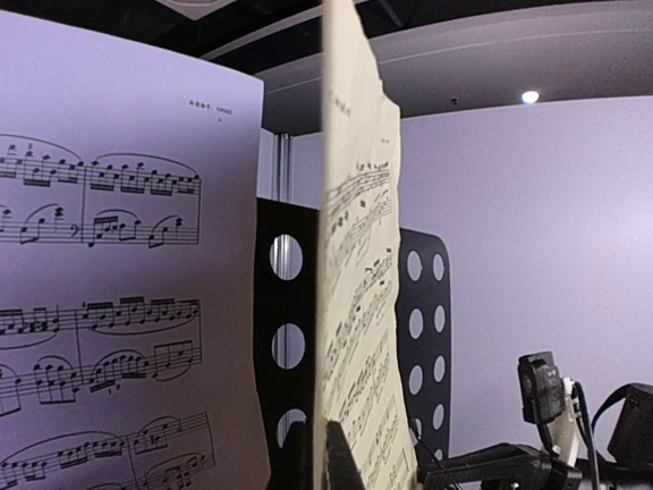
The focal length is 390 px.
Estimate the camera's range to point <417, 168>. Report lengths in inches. Roughly 26.0 in from the viewpoint.
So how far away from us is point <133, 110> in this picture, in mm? That's 117 mm.
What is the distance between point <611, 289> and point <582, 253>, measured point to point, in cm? 7.5 cm or so.
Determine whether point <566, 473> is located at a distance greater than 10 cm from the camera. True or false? true
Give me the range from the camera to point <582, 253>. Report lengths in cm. The depth is 51.1 cm.
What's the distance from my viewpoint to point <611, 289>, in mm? The camera is 482 mm from point <611, 289>.
